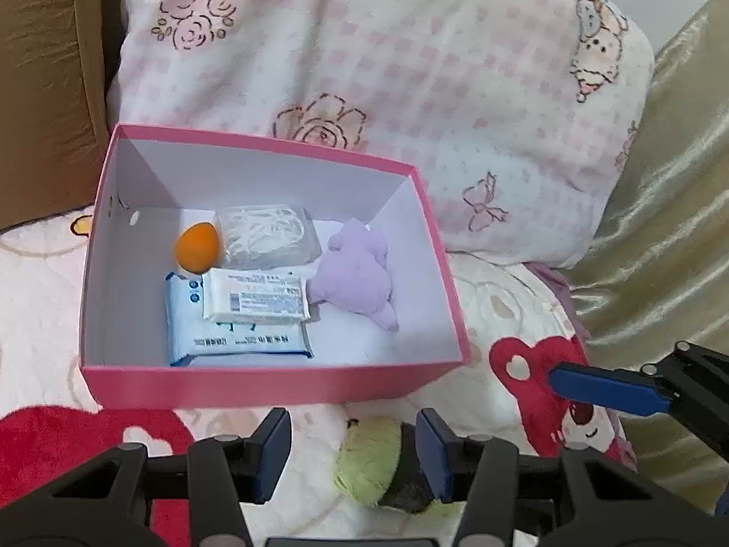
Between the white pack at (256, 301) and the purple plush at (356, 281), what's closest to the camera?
white pack
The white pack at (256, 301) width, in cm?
4.5
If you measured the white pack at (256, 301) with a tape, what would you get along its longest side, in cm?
9.0
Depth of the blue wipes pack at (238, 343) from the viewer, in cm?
35.8
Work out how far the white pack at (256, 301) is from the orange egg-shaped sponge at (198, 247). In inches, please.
2.9
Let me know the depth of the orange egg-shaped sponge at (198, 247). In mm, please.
367
